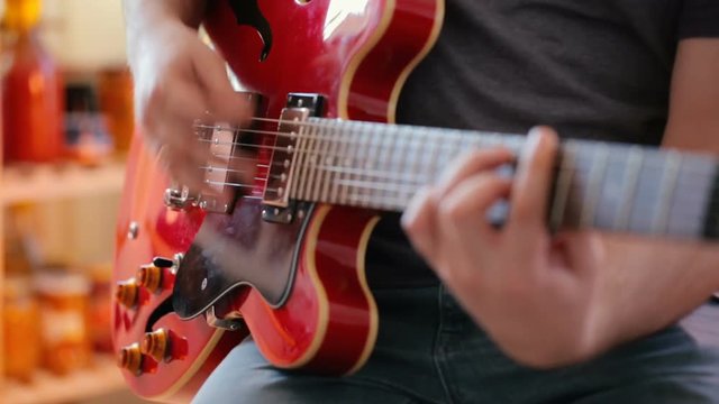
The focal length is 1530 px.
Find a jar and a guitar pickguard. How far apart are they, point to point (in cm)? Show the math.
Jar: pixel (64, 321), depth ≈ 190.0 cm
Guitar pickguard: pixel (238, 258), depth ≈ 109.7 cm
Gap across the image ≈ 29.9 cm
Depth gap = 190.0 − 109.7 = 80.3 cm
Straight-line distance = √(gap across the image² + depth gap²) = √(29.9² + 80.3²) = 85.7 cm
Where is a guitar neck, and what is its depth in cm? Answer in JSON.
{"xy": [575, 185], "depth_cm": 87.7}
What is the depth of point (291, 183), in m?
1.06
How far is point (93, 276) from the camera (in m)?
2.00
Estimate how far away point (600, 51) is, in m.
1.08
